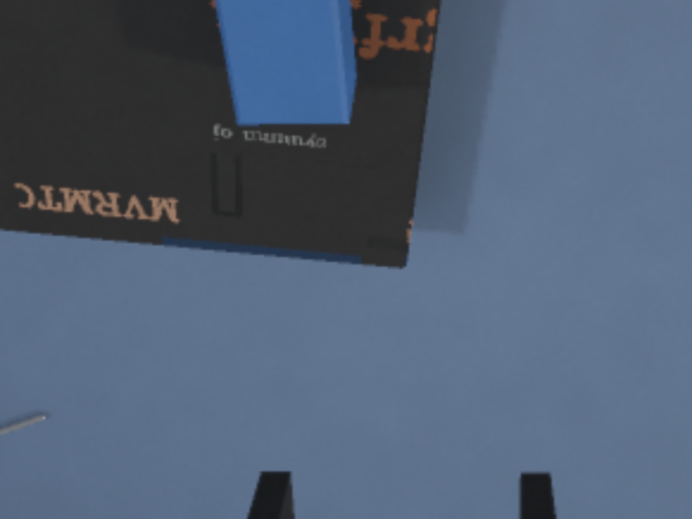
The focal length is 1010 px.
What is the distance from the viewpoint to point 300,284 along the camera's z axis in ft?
1.16

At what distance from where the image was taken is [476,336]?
1.196 ft

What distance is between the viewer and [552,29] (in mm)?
277

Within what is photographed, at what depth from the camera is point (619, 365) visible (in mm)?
369

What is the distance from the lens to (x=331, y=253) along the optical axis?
1.012 feet

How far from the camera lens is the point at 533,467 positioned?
1.361ft

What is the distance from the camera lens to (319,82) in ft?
0.78
